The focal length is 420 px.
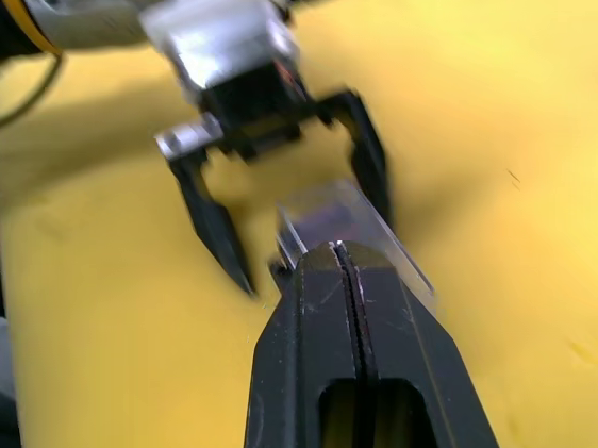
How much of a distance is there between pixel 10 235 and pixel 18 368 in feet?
0.245

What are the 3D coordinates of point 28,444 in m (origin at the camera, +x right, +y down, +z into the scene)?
(-0.113, 0.092, 0.175)

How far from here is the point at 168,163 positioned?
0.639 ft

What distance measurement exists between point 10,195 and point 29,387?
0.381ft

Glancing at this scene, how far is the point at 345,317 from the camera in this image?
0.066 meters

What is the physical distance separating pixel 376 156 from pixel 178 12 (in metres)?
0.108

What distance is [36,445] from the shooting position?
17.4 centimetres

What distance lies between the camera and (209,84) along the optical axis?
0.157 m

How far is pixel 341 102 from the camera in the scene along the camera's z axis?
20.6 cm

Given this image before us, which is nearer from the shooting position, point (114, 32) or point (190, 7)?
point (190, 7)

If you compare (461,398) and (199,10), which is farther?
(199,10)

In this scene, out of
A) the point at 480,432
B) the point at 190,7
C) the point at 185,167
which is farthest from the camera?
the point at 185,167

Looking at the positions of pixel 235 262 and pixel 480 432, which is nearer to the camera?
pixel 480 432

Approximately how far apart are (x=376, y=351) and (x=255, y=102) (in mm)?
141

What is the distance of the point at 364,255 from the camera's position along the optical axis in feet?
0.273

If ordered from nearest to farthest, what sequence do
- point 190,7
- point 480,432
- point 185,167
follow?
point 480,432 < point 190,7 < point 185,167

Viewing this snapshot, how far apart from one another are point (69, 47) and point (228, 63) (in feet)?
0.381

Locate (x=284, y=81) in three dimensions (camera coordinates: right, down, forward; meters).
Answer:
(-0.006, -0.061, 0.179)

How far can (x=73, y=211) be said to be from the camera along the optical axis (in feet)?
0.760

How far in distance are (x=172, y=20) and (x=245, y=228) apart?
0.100 meters

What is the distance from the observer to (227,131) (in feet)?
0.607

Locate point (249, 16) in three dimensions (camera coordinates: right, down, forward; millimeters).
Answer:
(-18, -75, 150)

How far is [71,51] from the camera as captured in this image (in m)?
0.220
